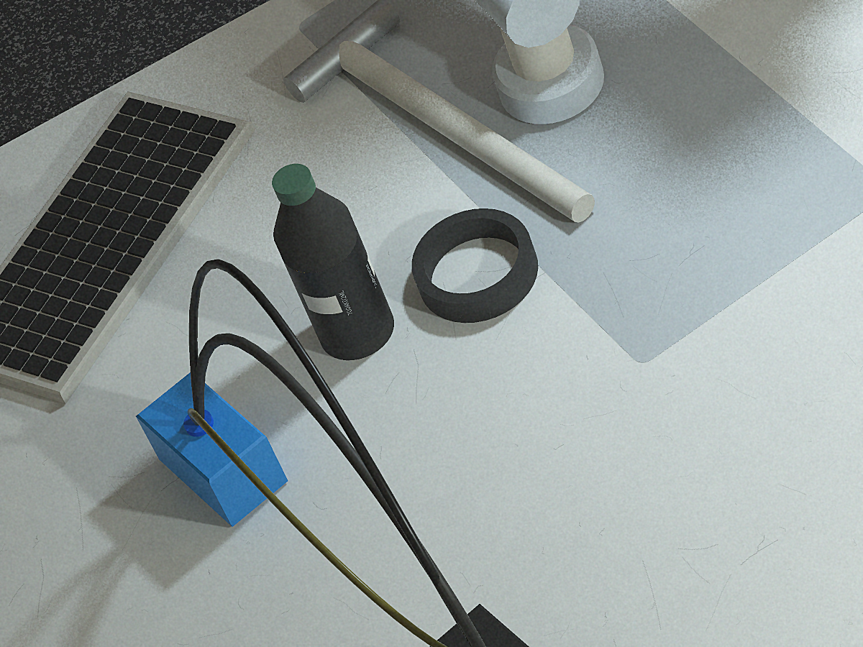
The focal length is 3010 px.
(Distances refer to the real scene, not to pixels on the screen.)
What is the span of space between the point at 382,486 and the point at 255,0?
211.0 centimetres

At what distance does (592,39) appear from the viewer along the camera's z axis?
244.7 centimetres

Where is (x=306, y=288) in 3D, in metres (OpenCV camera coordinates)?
(-0.094, -0.026, 2.279)

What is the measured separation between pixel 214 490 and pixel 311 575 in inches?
3.77

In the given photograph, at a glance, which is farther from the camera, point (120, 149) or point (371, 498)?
point (120, 149)

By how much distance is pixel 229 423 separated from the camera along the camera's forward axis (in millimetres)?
2250

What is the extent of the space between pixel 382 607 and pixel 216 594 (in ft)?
0.96

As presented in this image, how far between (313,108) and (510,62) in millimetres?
183

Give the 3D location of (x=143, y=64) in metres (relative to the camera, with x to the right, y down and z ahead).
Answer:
(-0.375, -0.337, 3.923)

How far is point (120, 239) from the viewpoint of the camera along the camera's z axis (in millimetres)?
2463

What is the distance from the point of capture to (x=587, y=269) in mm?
2336

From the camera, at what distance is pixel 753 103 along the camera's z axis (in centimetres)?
240.2

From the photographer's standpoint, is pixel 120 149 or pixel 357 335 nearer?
pixel 357 335

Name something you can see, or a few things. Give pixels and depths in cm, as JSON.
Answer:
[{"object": "bottle", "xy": [329, 267], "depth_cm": 225.8}, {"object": "hammer", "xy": [430, 108], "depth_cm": 245.6}]

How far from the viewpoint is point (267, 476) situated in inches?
88.94

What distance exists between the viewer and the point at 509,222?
2355mm

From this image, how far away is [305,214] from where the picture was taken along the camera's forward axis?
223.2 cm

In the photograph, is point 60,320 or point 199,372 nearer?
point 199,372
